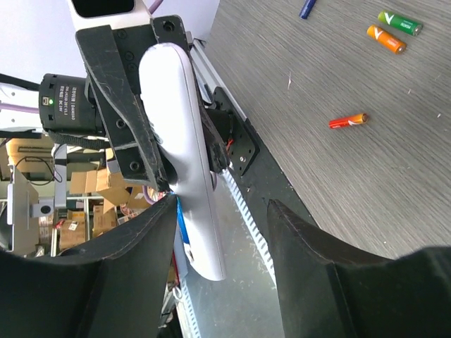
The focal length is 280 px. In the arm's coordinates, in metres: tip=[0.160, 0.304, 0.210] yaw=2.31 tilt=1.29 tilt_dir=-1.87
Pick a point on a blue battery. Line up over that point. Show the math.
Blue battery: at (304, 13)
Where the gripper would land: (221, 202)
Offset right in the image: about -0.107 m (as if seen from straight overhead; perspective puts the point's pixel right of the landing spot)
Offset up in the image: about 0.237 m
Image right, in the arm's axes = (cos(yaw), sin(yaw)) = (cos(2.31), sin(2.31)) = (-0.674, 0.739)
Image up, in the arm's axes = (-sin(yaw), cos(yaw)) = (-0.739, -0.674)
Move = offset right * image right + offset up * image up = -0.107 * (-0.674, 0.739) + 0.237 * (-0.739, -0.674) = (-0.103, -0.239) m
Target = tip + move = (0.160, 0.304) + (-0.103, -0.239) = (0.057, 0.065) m
Distance to move = sqrt((-0.103)^2 + (-0.239)^2) = 0.260 m
Lined up before moving (within 0.02 m)? 0.260 >= 0.02, so no
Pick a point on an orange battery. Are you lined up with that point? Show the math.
Orange battery: at (382, 36)
Where the gripper would land: (221, 202)
Offset right in the image: about -0.009 m (as if seen from straight overhead; perspective puts the point's pixel right of the landing spot)
Offset up in the image: about 0.155 m
Image right, in the arm's axes = (cos(yaw), sin(yaw)) = (cos(2.31), sin(2.31)) = (-0.674, 0.739)
Image up, in the arm's axes = (-sin(yaw), cos(yaw)) = (-0.739, -0.674)
Move = offset right * image right + offset up * image up = -0.009 * (-0.674, 0.739) + 0.155 * (-0.739, -0.674) = (-0.108, -0.111) m
Target = tip + move = (0.160, 0.304) + (-0.108, -0.111) = (0.052, 0.193) m
Distance to move = sqrt((-0.108)^2 + (-0.111)^2) = 0.155 m
Lined up (within 0.02 m)? 0.155 >= 0.02, so no
